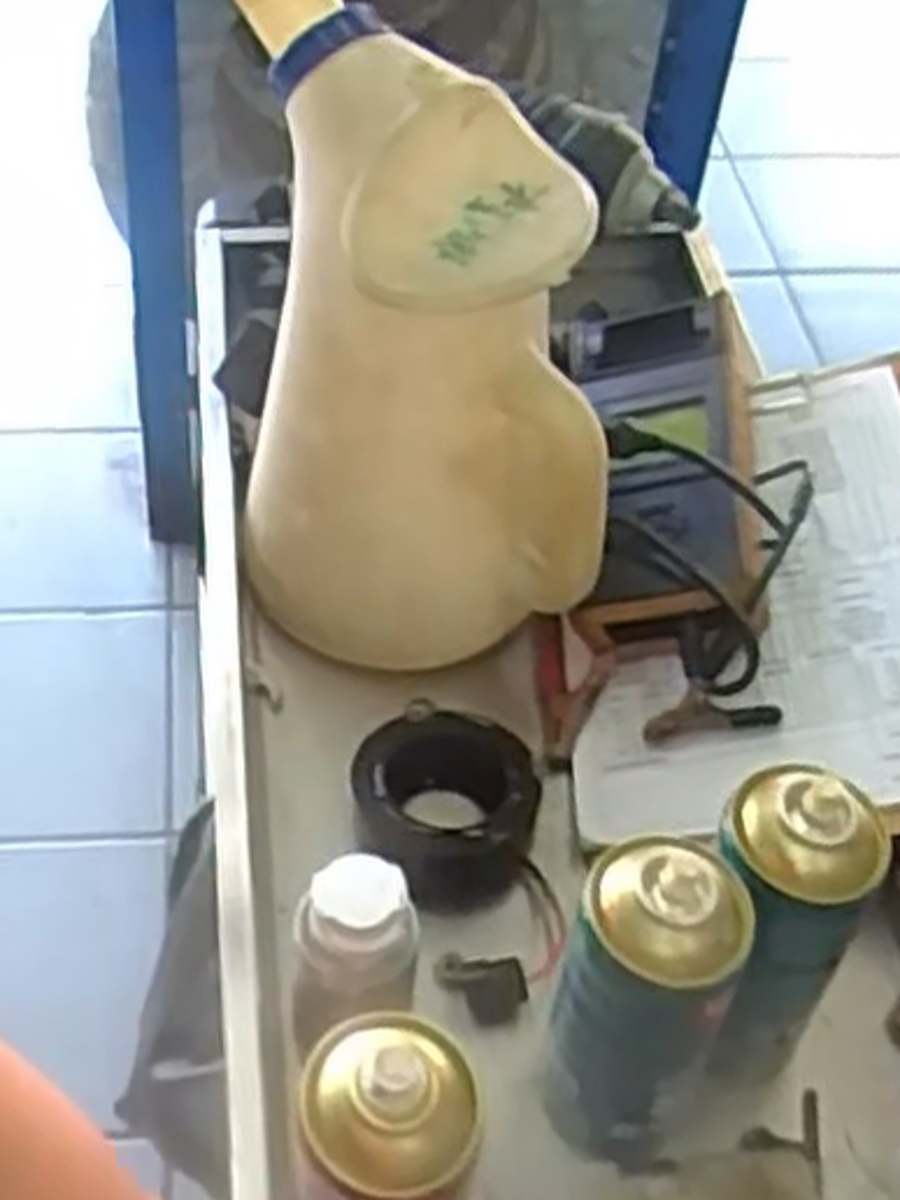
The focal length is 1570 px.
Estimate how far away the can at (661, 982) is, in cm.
62.6
